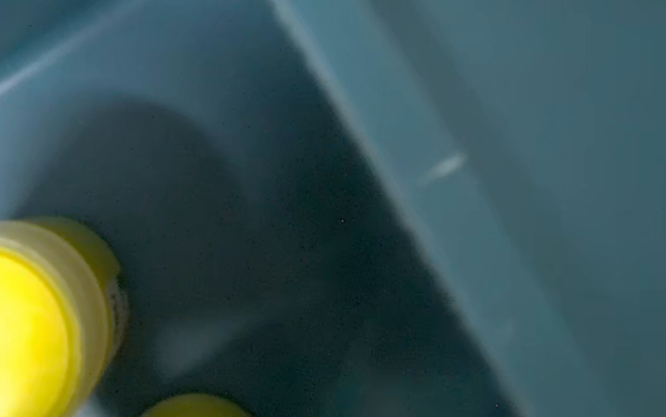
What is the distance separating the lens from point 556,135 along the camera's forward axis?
0.06 metres

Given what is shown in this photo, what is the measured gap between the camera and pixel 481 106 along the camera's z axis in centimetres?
5.5

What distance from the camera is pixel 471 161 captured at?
0.06 m

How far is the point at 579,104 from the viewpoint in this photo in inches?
2.26

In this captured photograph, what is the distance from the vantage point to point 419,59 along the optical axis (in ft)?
0.18
